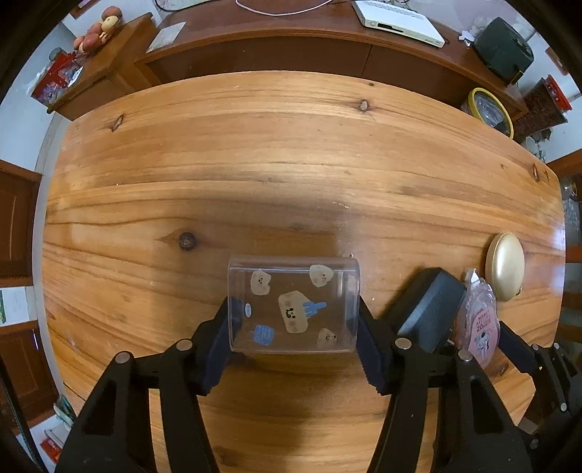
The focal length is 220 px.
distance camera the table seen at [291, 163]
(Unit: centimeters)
12.5
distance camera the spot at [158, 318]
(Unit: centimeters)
12.1
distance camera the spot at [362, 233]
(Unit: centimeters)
12.3
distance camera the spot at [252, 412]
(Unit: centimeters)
11.7
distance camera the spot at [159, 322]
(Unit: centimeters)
12.0
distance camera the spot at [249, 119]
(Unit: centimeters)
12.7
